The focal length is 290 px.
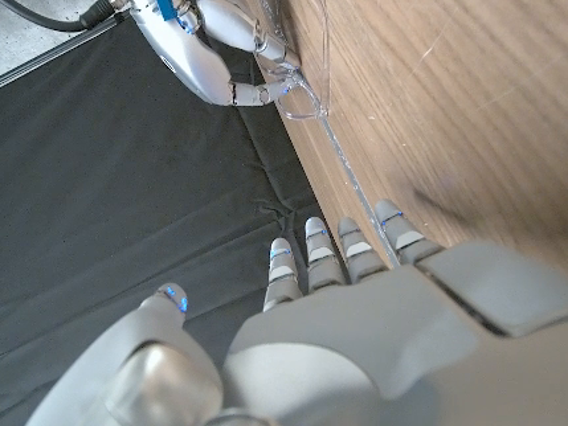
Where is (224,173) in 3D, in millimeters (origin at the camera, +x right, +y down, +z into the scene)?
(-133, -79, 654)

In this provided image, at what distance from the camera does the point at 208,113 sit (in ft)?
2.37

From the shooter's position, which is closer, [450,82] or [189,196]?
[450,82]

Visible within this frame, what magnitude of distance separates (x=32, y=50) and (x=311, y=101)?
107.8 centimetres

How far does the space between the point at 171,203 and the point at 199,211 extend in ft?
0.23

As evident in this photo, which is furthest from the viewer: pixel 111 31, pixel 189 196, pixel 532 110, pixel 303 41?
pixel 111 31

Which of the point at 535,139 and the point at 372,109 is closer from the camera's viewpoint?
the point at 535,139

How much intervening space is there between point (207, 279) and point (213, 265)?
29 mm

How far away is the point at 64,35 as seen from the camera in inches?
35.81

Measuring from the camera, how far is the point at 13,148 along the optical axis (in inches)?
30.52

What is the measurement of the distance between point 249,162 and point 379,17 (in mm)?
504

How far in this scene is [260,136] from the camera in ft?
2.22

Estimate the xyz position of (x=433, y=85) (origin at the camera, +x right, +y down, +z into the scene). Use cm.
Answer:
(7.3, -5.8, 14.7)

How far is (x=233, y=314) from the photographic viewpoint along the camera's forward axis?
545 millimetres

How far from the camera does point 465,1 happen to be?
0.11 meters

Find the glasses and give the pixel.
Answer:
[305,95]

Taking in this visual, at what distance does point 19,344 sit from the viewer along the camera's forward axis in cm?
58.1

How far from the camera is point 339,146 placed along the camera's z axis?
1.081 ft
